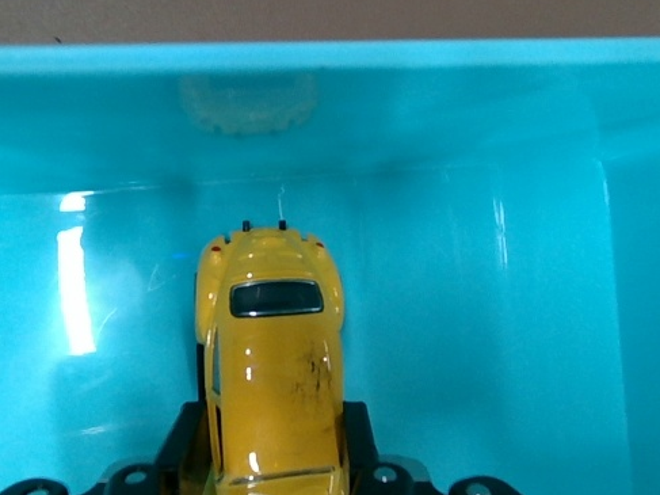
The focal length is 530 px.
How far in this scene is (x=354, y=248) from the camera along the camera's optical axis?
0.184 meters

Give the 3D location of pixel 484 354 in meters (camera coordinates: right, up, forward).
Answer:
(0.057, -0.039, 0.197)

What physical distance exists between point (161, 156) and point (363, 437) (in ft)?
0.292

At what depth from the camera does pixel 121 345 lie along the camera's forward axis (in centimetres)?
16.5

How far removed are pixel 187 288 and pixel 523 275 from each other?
12.3cm

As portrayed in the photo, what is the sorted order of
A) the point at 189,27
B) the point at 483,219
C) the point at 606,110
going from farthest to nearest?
1. the point at 483,219
2. the point at 189,27
3. the point at 606,110

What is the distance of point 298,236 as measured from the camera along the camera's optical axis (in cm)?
16.2

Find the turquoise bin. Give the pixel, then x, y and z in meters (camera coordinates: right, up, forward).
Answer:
(437, 117), at (0.024, 0.030, 0.119)

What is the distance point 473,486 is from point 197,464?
0.246ft

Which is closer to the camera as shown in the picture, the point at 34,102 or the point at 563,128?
the point at 34,102

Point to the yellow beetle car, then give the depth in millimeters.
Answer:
(271, 376), 141 millimeters

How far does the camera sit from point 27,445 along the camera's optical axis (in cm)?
15.9

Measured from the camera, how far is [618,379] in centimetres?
21.3

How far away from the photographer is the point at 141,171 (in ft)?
0.477

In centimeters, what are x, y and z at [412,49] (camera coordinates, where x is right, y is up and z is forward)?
(1.3, 3.2, 8.3)

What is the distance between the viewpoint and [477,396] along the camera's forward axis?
0.644 ft

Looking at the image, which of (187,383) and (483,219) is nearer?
(187,383)

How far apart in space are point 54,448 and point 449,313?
0.138 m

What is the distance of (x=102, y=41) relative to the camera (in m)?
0.160
